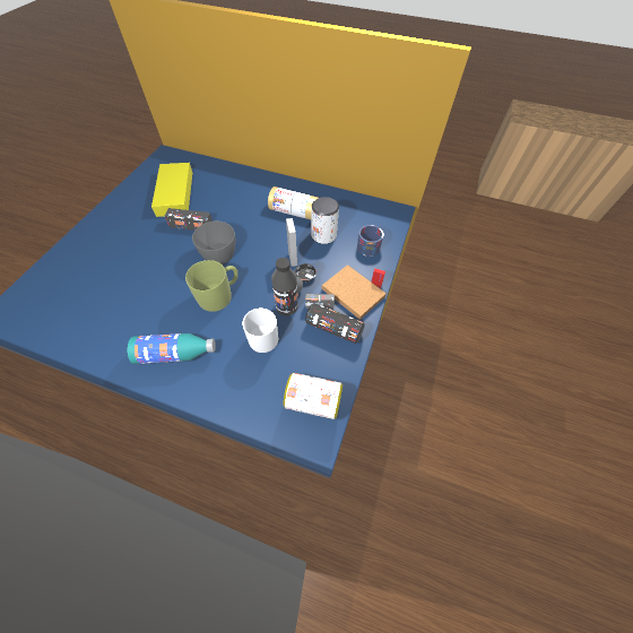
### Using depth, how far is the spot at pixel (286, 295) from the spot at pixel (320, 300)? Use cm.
9.3 cm.

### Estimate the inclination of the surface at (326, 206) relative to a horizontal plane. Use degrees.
0°.

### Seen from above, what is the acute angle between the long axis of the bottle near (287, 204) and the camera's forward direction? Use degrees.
72°.

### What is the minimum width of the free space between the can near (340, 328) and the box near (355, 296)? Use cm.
2.5 cm.

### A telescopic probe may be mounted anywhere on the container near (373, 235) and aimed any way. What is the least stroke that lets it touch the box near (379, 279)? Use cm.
8.9 cm.

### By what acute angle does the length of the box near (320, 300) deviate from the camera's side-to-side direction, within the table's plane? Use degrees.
1°.

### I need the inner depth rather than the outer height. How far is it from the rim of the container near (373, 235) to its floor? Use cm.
5.2 cm.

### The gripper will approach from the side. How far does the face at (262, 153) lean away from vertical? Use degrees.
0°.

